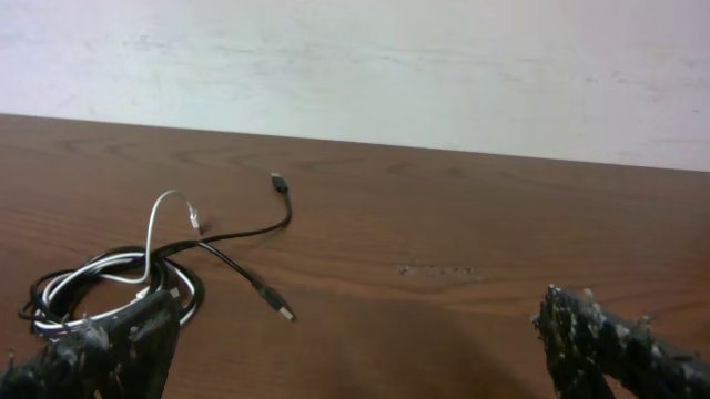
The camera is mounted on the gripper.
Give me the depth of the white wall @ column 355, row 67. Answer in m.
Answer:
0.554
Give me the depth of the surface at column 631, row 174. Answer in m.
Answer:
0.548
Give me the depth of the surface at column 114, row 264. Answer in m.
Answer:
0.320
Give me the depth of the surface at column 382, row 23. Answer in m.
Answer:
0.519
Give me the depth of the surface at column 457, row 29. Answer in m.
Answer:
0.511
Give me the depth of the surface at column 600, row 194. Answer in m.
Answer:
0.491
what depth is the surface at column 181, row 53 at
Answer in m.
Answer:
0.575
